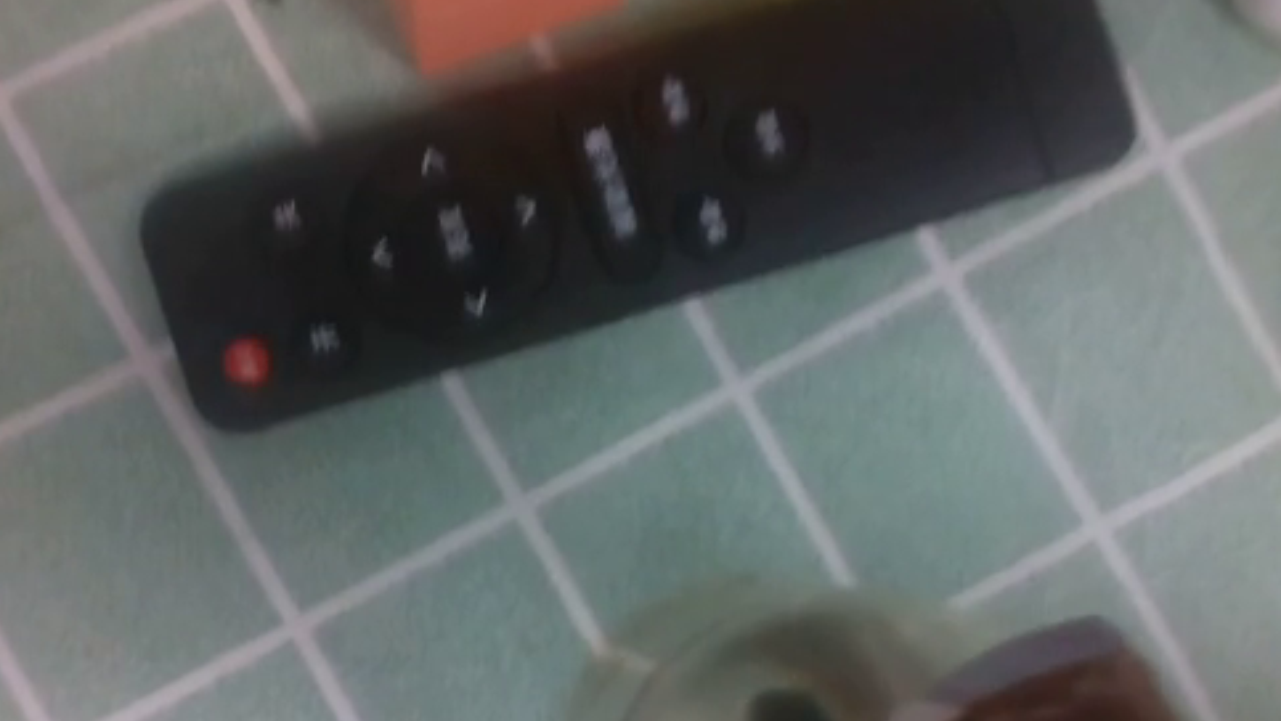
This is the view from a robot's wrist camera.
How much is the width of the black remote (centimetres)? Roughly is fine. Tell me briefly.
Somewhere near 4 cm.
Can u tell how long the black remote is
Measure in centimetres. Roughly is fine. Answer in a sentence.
It's 16 cm long.
